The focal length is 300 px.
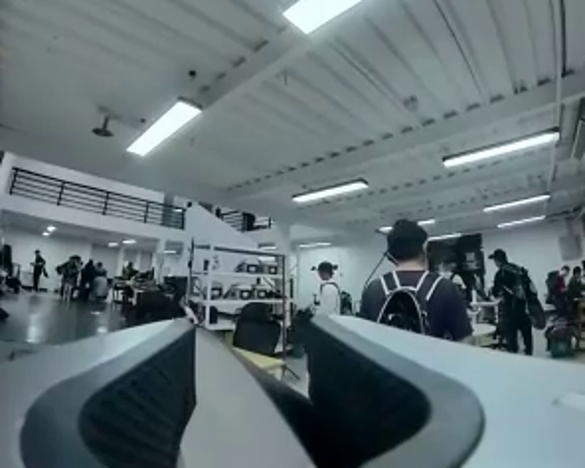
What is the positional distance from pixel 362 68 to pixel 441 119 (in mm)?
1260

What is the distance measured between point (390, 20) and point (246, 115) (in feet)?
5.109

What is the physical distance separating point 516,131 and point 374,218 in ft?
8.133

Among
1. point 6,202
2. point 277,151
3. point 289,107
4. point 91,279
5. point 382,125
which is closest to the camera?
point 289,107

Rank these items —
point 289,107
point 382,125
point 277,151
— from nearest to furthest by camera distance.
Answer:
point 289,107 < point 382,125 < point 277,151

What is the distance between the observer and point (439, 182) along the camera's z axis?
437.2cm

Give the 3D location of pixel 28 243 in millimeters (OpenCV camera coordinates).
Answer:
(-5611, 471, 5048)

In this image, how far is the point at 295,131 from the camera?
9.871 ft

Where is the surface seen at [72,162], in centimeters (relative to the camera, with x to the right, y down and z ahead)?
(-283.6, -82.9, 314.7)

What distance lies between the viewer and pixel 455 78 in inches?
83.81

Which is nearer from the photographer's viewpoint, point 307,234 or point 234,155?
point 234,155

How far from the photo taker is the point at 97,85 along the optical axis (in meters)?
2.013

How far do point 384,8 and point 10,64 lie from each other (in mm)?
2912

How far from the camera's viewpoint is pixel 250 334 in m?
2.489

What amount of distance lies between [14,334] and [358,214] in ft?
16.910

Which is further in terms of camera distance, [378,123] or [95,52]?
[378,123]

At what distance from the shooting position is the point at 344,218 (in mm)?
4805

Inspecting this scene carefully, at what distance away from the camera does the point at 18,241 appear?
4.942 m

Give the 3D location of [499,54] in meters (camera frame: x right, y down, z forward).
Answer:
(1.622, -1.262, 1.812)

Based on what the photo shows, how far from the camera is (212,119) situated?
2692 mm

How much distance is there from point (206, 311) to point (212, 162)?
207.2cm

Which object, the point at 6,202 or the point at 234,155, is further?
the point at 6,202

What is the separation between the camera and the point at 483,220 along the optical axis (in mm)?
4877
